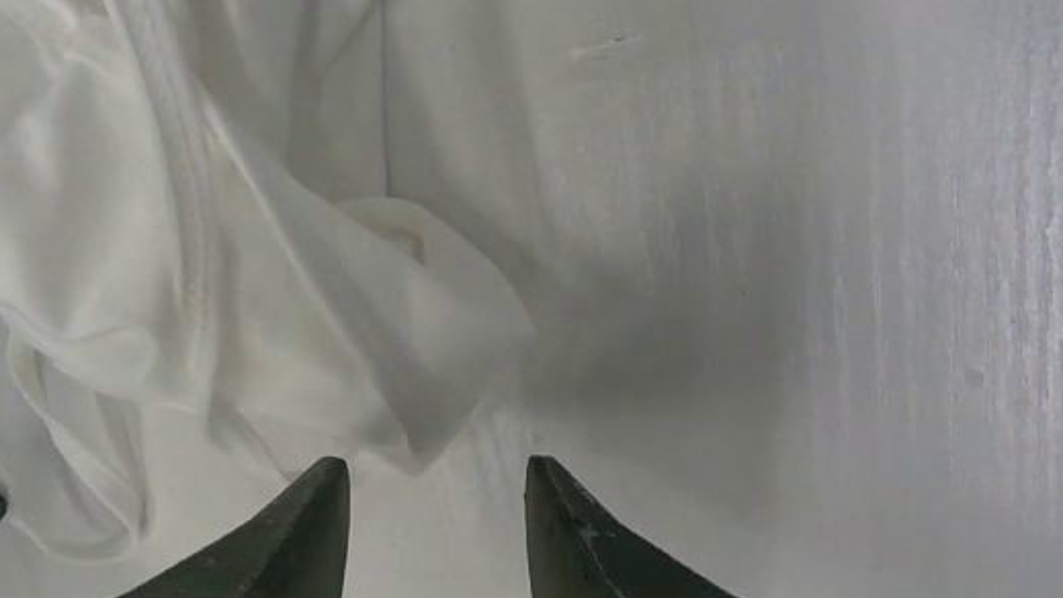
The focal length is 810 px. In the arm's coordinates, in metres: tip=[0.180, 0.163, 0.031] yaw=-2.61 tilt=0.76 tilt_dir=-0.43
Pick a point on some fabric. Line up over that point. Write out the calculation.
Fabric: at (95, 105)
Spot straight below the gripper: (483, 438)
Gap right in the picture ≈ -0.043 m
Gap up in the picture ≈ 0.065 m
Picture right, in the arm's axes = (cos(yaw), sin(yaw)) = (cos(-2.61), sin(-2.61)) = (-0.862, -0.507)
Picture up, in the arm's axes = (-sin(yaw), cos(yaw)) = (0.507, -0.862)
Move = gap right · picture right + gap up · picture up = -0.043 · (-0.862, -0.507) + 0.065 · (0.507, -0.862) = (0.070, -0.034) m
Target = tip + move = (0.180, 0.163) + (0.070, -0.034) = (0.250, 0.129) m
Length of the move = √(0.070² + (-0.034)²) = 0.078 m
Lined up before moving (within 0.02 m)? 0.078 ≥ 0.02, so no
